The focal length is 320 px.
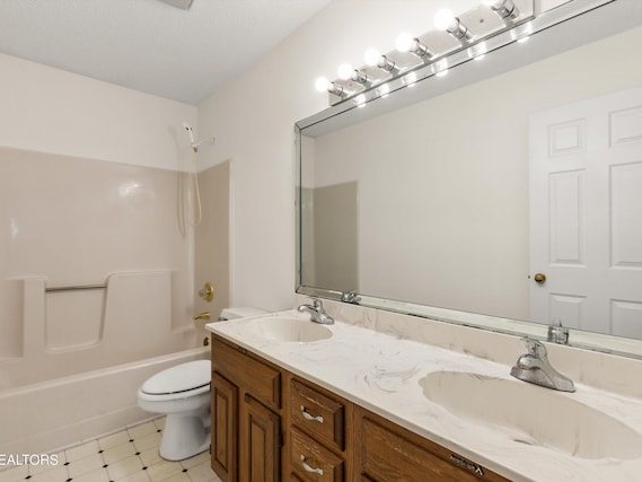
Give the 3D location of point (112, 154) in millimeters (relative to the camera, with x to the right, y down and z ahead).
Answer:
(-1587, -661, 2439)

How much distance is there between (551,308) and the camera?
0.97m

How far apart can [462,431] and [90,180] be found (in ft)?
8.97

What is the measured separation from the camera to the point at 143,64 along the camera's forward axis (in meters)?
2.16

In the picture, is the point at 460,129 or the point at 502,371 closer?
the point at 502,371

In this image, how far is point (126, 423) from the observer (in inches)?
83.8

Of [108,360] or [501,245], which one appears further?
[108,360]

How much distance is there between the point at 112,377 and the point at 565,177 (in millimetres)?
2616

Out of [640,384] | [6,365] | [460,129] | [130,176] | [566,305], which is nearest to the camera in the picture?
[640,384]

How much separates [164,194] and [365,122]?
194 cm

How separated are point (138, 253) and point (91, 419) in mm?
1154

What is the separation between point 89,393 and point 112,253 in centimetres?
96

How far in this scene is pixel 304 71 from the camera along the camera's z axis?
1.79 meters

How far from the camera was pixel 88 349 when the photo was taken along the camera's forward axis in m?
2.27

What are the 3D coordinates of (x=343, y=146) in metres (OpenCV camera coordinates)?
(0.11, -0.47, 1.62)

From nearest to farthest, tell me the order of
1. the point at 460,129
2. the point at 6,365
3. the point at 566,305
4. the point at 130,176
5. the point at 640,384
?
the point at 640,384, the point at 566,305, the point at 460,129, the point at 6,365, the point at 130,176

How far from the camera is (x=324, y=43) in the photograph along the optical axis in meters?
1.67

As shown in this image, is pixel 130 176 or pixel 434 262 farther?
pixel 130 176

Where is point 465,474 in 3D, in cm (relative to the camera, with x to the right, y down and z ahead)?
(28, 45, 63)

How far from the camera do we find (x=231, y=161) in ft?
7.77

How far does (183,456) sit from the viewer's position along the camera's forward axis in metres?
1.78

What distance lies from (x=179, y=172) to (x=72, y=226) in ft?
2.92

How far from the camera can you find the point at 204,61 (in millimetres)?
2137
